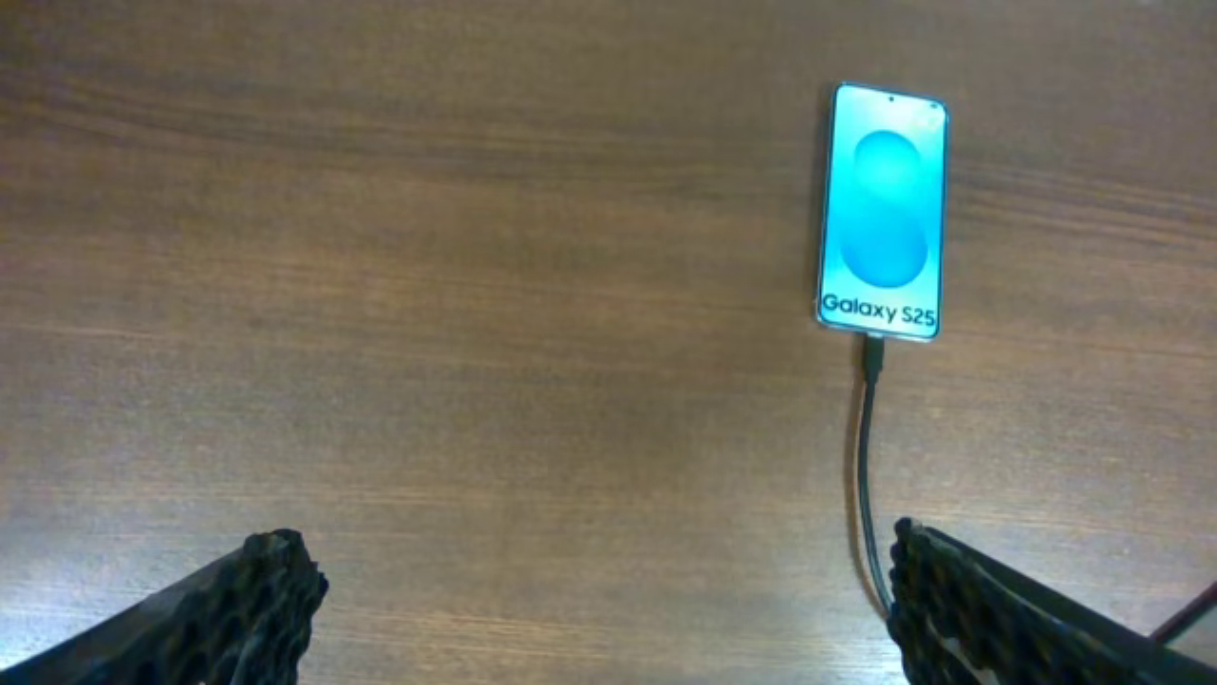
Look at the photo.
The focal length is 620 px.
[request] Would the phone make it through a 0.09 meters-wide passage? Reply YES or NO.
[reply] YES
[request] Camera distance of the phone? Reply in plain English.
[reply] From the viewpoint of this photo, the phone is 0.347 meters away.
